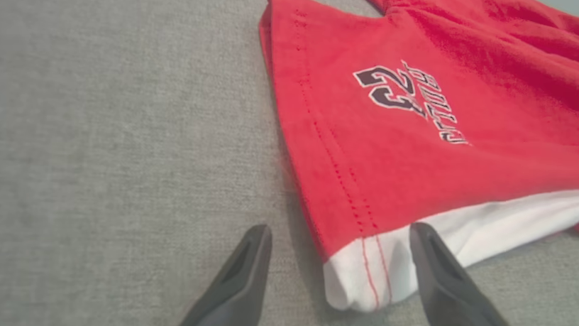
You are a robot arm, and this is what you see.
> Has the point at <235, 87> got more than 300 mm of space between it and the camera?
no
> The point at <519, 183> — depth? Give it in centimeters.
About 15.0 cm from the camera.
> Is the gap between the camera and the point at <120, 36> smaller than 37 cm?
yes
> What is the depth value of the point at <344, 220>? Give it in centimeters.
The camera is 11.5 cm from the point at <344, 220>.
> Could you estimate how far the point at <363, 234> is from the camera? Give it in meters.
The point at <363, 234> sits about 0.113 m away.
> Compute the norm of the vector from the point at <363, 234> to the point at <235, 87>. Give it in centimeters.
Best guess: 8.7 cm.
